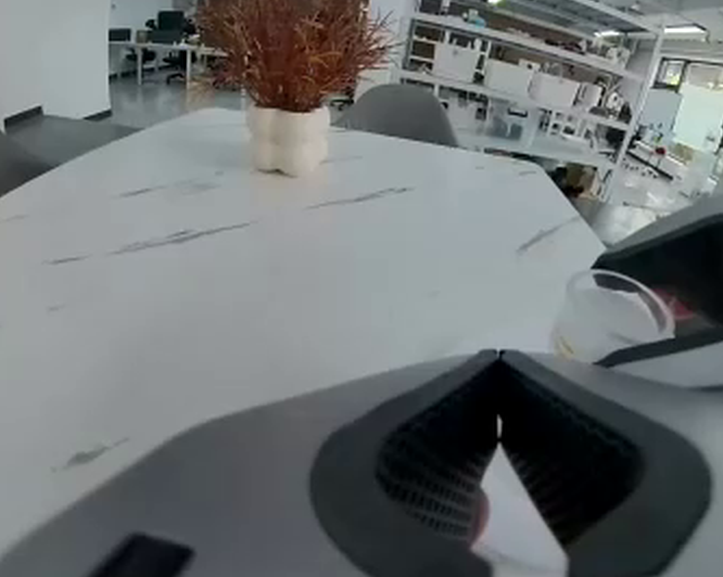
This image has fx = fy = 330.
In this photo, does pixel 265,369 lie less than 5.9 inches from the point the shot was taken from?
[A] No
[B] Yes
[A]
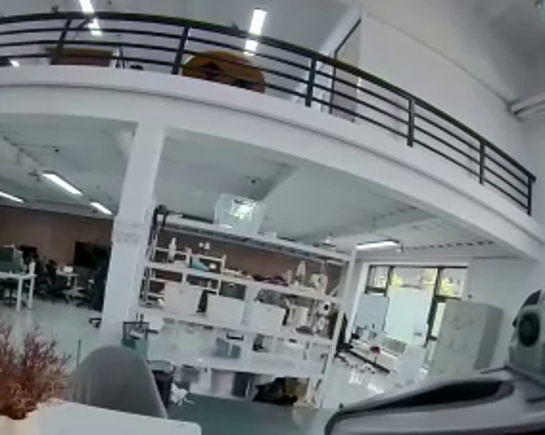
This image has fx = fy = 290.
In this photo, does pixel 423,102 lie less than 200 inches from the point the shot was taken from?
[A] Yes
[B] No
[A]
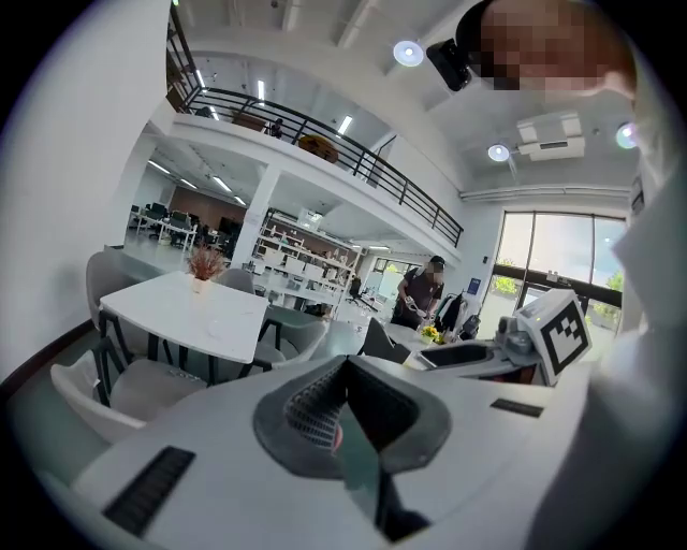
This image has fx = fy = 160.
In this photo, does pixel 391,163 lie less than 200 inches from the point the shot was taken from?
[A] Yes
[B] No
[A]
